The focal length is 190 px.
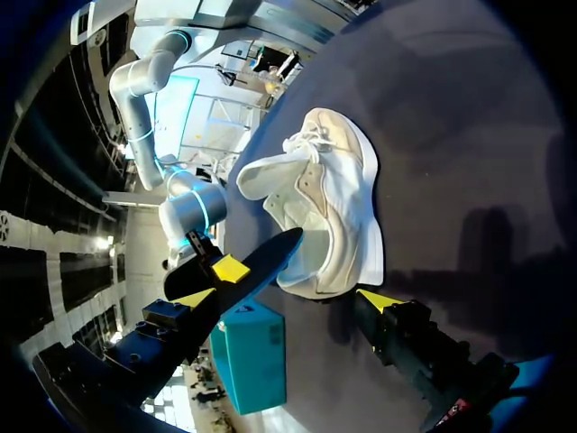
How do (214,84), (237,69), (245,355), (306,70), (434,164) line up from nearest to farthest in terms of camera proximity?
(434,164)
(245,355)
(306,70)
(237,69)
(214,84)

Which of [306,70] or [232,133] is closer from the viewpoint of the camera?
[306,70]

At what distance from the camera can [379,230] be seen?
0.214m

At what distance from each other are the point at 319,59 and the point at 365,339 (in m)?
0.591

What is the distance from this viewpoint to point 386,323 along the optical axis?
68 mm

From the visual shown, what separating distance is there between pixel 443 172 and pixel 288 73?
2.324 meters

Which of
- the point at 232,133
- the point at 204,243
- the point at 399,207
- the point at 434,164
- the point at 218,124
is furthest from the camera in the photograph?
the point at 232,133

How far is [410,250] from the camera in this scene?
0.180 m

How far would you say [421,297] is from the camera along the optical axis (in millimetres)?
158

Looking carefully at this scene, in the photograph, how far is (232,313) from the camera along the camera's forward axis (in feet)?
1.380

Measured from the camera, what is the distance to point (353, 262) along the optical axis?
18.7 cm

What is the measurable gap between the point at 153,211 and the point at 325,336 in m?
8.081

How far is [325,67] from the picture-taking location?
330mm

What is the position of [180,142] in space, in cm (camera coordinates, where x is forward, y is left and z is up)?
(170.9, 114.8, 84.4)

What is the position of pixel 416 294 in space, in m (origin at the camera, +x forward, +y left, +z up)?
(0.164, -0.143, -0.081)

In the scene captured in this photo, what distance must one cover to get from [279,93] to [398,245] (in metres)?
2.555

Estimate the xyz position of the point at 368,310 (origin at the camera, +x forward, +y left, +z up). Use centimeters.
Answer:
(8.6, -4.3, -4.7)

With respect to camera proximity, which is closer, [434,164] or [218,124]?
[434,164]

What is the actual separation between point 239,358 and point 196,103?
3.738m

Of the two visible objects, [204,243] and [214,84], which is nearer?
[204,243]

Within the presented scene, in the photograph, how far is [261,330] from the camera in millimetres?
375

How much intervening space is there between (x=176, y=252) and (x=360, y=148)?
0.373m

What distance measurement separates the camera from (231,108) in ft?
9.971
